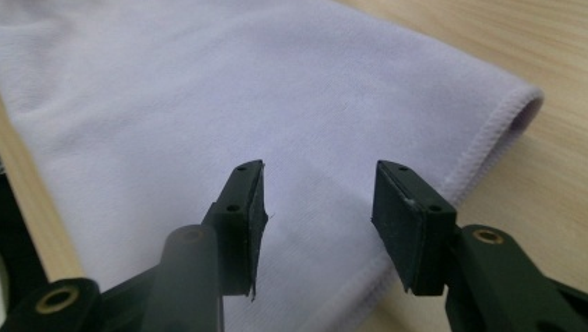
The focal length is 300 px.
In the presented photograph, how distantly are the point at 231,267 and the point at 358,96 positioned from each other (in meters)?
0.111

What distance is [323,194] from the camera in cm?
12.1

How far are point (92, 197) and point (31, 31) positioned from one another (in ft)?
0.679

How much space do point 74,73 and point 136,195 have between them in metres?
0.143

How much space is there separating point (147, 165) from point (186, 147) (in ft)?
0.075

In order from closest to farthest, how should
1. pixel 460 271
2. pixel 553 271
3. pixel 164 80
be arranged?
pixel 460 271
pixel 553 271
pixel 164 80

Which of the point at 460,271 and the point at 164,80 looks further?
the point at 164,80

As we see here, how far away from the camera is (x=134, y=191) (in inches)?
6.06

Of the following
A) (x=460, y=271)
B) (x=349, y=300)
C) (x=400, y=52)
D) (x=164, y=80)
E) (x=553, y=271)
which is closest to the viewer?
(x=460, y=271)

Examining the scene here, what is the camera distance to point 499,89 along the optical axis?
110 mm

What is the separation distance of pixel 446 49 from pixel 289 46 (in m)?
0.088

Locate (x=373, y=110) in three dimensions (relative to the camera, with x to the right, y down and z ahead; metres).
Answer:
(0.038, -0.026, 0.143)

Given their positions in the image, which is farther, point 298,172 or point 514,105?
point 298,172

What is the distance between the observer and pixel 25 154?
193mm

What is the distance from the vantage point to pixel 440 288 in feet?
0.242

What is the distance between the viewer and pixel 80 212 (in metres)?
0.153

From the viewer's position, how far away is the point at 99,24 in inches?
10.02

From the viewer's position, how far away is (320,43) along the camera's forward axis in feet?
0.583

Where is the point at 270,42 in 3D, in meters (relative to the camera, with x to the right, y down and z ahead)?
(-0.015, -0.078, 0.192)

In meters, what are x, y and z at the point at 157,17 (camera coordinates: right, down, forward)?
(-0.111, -0.120, 0.243)

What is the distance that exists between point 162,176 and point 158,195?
0.51 inches

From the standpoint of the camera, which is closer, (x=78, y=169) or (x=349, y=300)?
(x=349, y=300)

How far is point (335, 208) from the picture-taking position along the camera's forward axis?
4.52 inches
